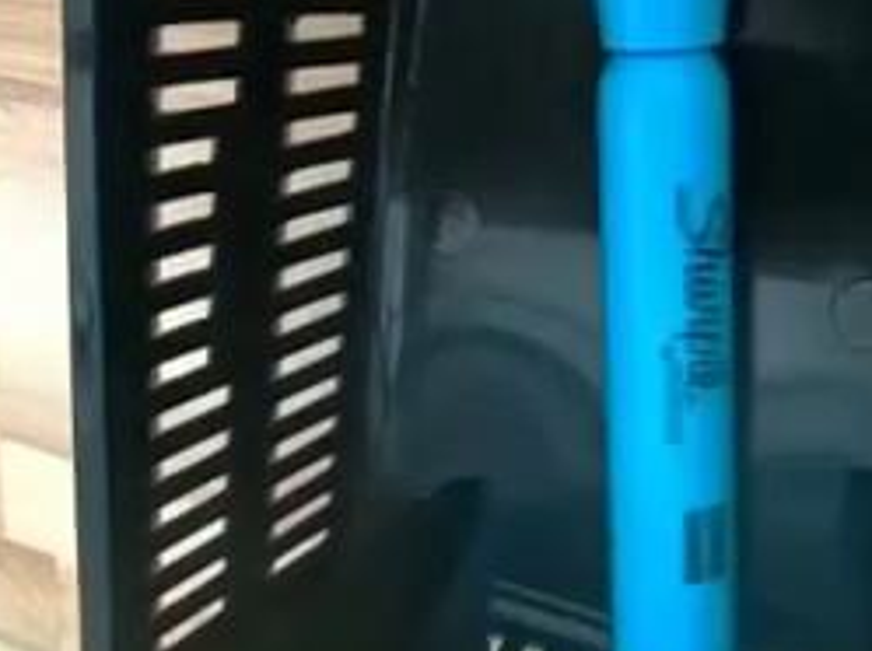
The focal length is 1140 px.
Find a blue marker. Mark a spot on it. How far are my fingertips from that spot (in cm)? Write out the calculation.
Where the fingertips would meet: at (672, 521), depth ≈ 10.9 cm
Blue marker: at (667, 253), depth ≈ 14.6 cm
Forward = object depth - fingertip depth = 14.6 - 10.9 = 3.7 cm
Right of the fingertips ≈ 0.3 cm
Down from the fingertips ≈ -2.8 cm
Distance = √(forward² + right² + down²) = √(3.7² + 0.3² + (-2.8)²) = 4.6 cm
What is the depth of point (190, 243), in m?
0.143
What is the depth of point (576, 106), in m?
0.160
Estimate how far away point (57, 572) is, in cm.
22.4
